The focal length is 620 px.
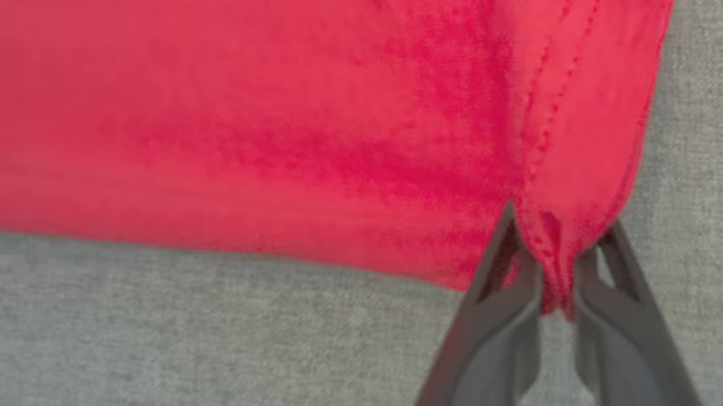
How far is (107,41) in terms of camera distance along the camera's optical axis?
0.531 feet

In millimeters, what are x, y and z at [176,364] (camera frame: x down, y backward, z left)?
(36, -158, 40)

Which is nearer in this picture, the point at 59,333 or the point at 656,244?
the point at 656,244

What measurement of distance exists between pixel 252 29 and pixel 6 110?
6.6 centimetres

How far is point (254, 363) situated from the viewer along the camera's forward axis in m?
0.151

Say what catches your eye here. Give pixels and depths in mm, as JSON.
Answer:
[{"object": "garment", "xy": [234, 75], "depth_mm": 150}]

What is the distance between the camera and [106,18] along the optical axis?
162 millimetres

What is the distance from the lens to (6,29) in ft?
0.563

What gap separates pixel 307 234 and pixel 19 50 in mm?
86

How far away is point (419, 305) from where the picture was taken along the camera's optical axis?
0.446 feet

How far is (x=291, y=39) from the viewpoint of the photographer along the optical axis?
5.75 inches

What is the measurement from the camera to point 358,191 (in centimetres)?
14.0

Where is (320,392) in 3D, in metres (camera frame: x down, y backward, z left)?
(0.041, -0.145, 0.008)

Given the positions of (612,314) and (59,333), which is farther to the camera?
(59,333)

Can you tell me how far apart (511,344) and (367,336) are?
7.0cm

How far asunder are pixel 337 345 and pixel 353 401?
0.041ft

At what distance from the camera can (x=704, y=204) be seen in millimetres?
115

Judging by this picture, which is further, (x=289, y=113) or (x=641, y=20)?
(x=289, y=113)
